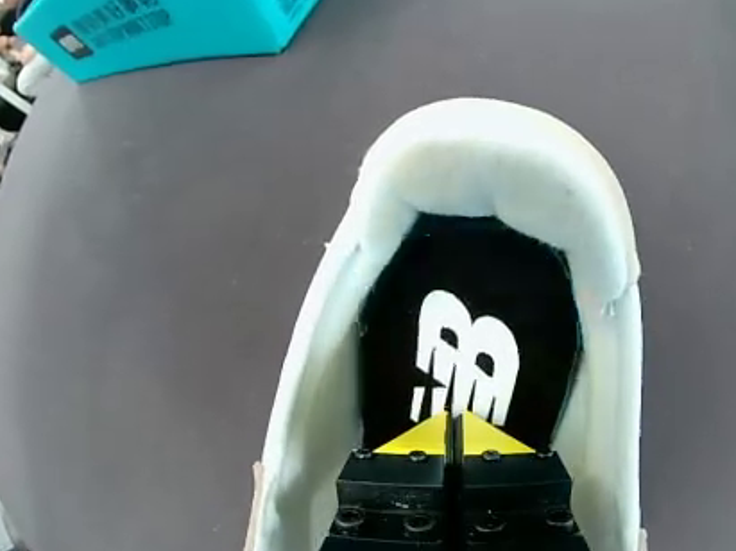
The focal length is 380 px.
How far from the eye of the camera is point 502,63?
0.582 feet

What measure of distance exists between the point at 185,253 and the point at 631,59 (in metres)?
0.290

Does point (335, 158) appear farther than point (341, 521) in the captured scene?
Yes

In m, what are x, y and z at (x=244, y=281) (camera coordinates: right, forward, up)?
(-0.066, 0.192, -0.003)

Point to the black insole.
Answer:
(457,321)

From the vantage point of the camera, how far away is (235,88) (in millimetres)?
225

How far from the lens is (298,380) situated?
0.082 m

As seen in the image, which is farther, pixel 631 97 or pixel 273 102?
pixel 273 102

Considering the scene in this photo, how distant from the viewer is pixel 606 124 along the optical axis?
0.156 metres

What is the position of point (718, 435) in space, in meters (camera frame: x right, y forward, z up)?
(0.165, 0.111, -0.082)

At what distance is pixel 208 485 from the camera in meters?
0.179

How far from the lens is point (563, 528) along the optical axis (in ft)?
0.184

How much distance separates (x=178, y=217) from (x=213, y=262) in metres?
0.047

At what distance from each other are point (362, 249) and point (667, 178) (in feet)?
0.555

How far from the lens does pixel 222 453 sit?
0.179m

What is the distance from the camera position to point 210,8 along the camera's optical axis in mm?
181

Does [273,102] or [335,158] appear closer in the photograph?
[335,158]

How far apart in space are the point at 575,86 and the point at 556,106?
0.067ft
